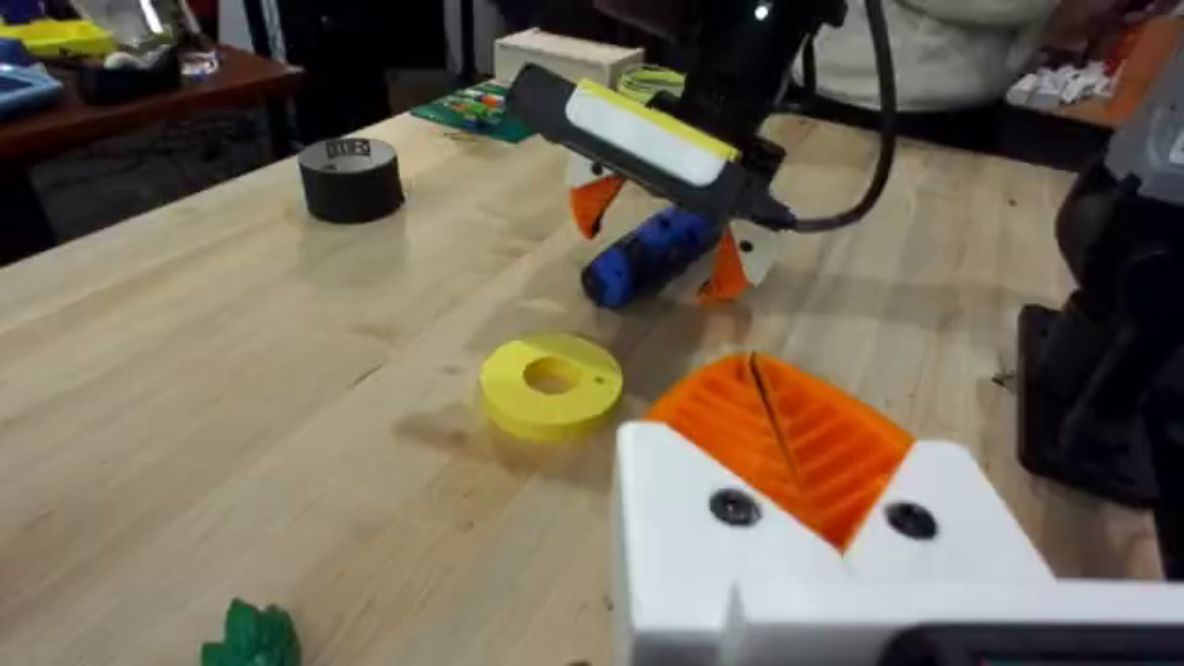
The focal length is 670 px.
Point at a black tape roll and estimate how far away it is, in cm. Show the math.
Pixel: (346, 165)
Edge pixels: (305, 188), (396, 173)
Apparent size = √((396 - 305)² + (188 - 173)²) = 92 px
Actual size ≈ 7.9 cm
Depth = focal length · actual size / apparent size = 670 · 7.9 / 92 = 57.5 cm
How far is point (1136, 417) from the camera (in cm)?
42.8
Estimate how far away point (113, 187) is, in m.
2.63
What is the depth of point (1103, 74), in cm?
156.8
